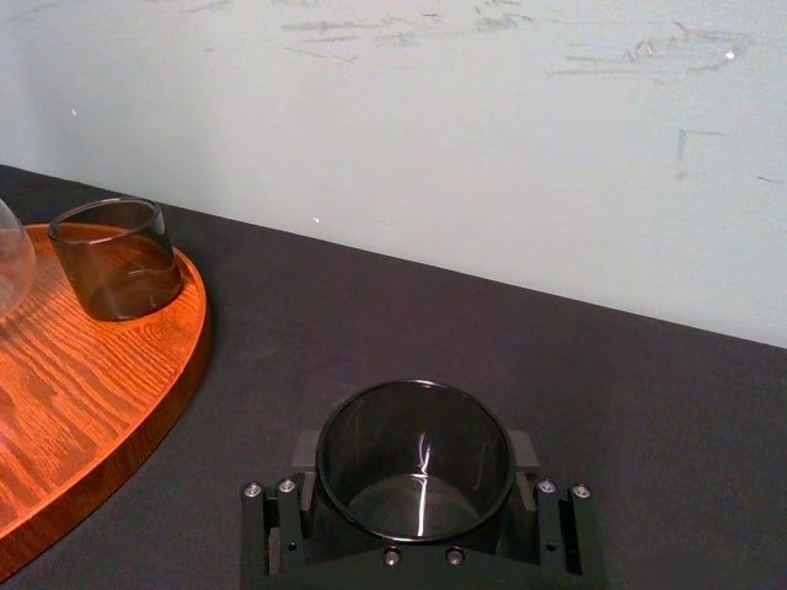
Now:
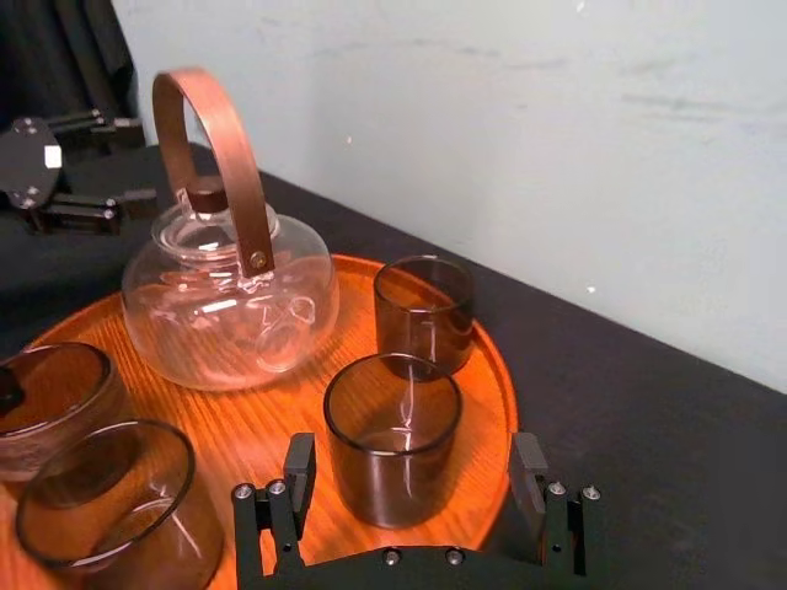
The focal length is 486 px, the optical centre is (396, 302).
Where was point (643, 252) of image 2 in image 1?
[341, 173]
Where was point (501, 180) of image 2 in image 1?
[215, 128]
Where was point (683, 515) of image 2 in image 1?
[351, 378]
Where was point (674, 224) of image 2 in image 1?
[353, 141]
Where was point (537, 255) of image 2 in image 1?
[266, 197]
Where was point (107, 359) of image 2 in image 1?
out of view
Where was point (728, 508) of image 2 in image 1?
[391, 364]
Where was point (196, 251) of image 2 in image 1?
out of view
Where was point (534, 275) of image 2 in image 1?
[269, 218]
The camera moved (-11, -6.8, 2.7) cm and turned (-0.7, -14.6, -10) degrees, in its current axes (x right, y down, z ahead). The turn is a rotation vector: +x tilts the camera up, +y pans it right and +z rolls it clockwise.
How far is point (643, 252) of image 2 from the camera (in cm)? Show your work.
In image 1: (341, 173)
Lens distortion: small
Corrected for the turn = (341, 173) rotated by (0.7, 14.6, 10) degrees = (489, 169)
Disparity in x = 489 − 643 = -154 px
Pixels from centre = 489 − 396 = 93 px
Depth = (focal length × move right − pixels from centre × move ahead) / disparity = (486 × (-11) − 93 × 2.7) / (-154) = (-5346 − 251.1) / (-154) = -5597.1 / (-154) = 36.3 cm
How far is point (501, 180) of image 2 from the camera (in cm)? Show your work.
In image 1: (215, 128)
Lens distortion: small
Corrected for the turn = (215, 128) rotated by (0.7, 14.6, 10) degrees = (377, 113)
Disparity in x = 377 − 501 = -124 px
Pixels from centre = 377 − 396 = -19 px
Depth = (focal length × move right − pixels from centre × move ahead) / disparity = (486 × (-11) − (-19) × 2.7) / (-124) = (-5346 − (-51.3)) / (-124) = -5294.7 / (-124) = 42.7 cm
